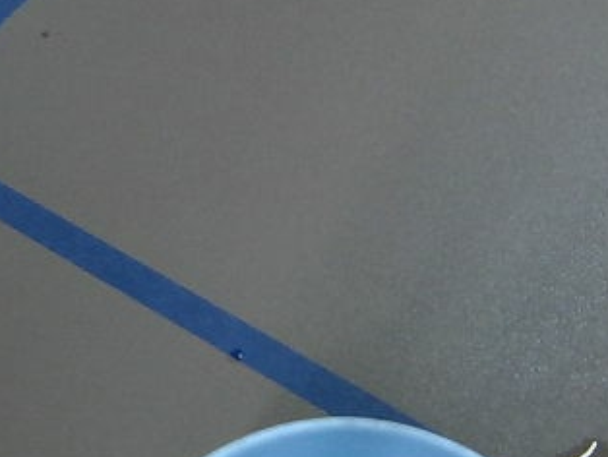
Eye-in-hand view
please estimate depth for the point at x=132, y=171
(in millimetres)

Roughly 260 millimetres.

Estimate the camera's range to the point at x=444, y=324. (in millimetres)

Its depth is about 237 millimetres.

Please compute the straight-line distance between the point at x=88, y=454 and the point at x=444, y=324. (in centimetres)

About 9.7 centimetres.

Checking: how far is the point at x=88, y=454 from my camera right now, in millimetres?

Close to 218 millimetres.

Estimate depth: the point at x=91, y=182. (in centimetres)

25.8 centimetres.

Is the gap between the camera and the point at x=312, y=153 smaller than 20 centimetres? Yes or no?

no

